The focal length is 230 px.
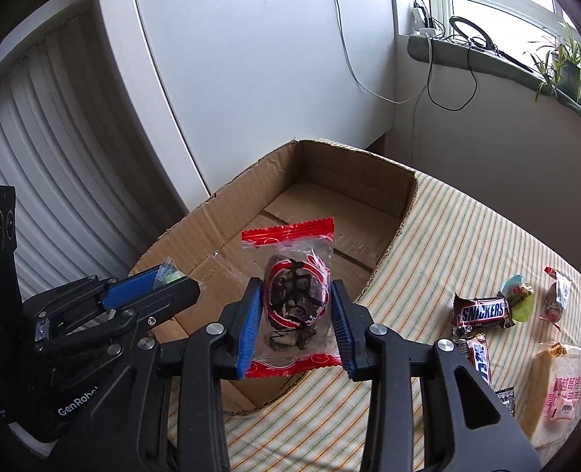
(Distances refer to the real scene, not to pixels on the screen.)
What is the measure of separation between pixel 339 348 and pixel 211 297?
16.5 cm

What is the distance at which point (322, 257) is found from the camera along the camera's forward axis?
12.0 cm

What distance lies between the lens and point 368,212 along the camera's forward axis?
10.12 inches

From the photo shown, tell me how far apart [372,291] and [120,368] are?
0.659ft

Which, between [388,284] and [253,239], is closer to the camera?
[253,239]

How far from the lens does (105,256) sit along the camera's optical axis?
1.111 ft

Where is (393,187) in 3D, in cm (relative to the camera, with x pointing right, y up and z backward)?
(11.2, 5.2, -22.8)

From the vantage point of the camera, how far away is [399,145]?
659 millimetres

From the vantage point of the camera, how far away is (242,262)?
241mm

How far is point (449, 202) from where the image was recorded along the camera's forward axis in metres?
0.249

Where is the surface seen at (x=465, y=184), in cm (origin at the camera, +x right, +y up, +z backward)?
(53.7, 15.1, -54.6)

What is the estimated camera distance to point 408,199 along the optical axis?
0.214 metres

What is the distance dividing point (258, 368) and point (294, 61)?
38.8cm

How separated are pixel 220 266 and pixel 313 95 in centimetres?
32.7

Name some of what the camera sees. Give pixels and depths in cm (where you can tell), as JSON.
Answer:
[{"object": "striped tablecloth", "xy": [435, 248], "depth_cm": 21.5}, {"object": "round green-and-blue sweet", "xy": [517, 297]}, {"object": "small red-tipped packet", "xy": [555, 297]}]

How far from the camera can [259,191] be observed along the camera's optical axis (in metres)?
0.273

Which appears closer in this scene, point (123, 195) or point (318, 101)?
point (123, 195)

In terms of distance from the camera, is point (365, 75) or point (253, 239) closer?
point (253, 239)
